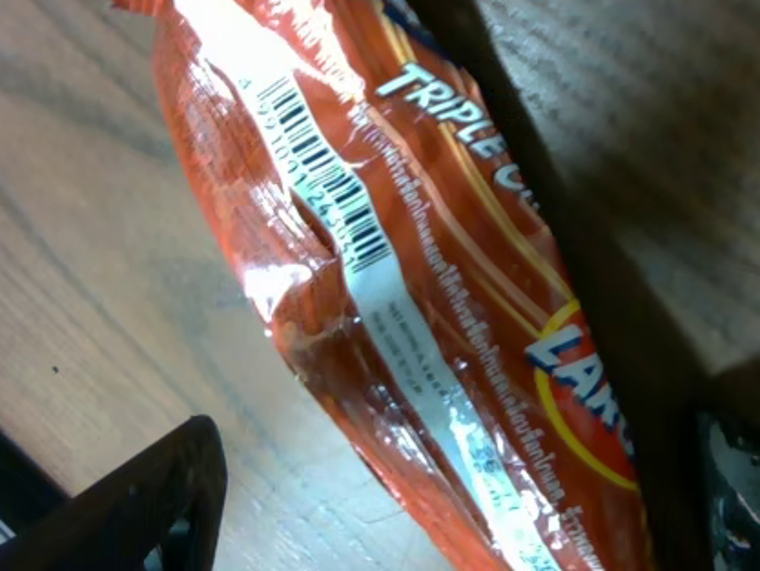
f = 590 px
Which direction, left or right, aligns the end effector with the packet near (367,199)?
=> left
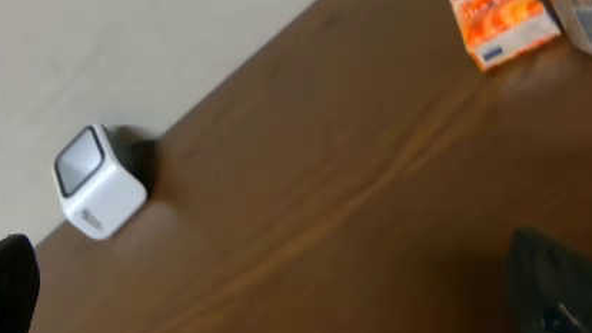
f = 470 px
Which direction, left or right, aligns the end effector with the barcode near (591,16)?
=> right
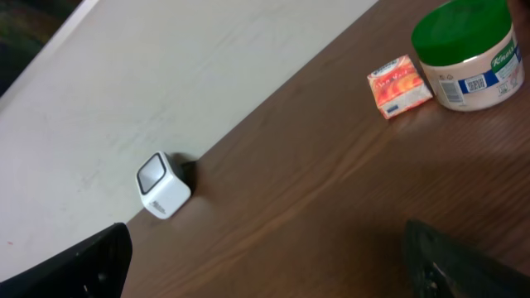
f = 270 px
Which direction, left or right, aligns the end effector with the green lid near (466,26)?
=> right
